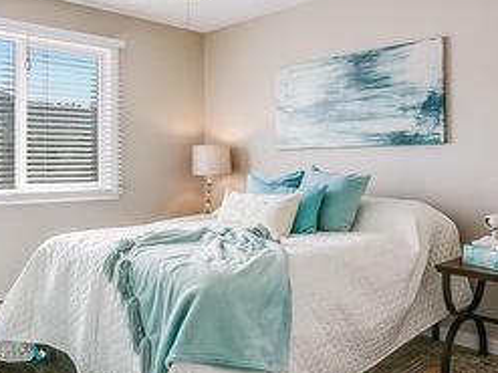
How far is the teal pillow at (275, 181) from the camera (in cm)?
347.3
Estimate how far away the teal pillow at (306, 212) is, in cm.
304.1
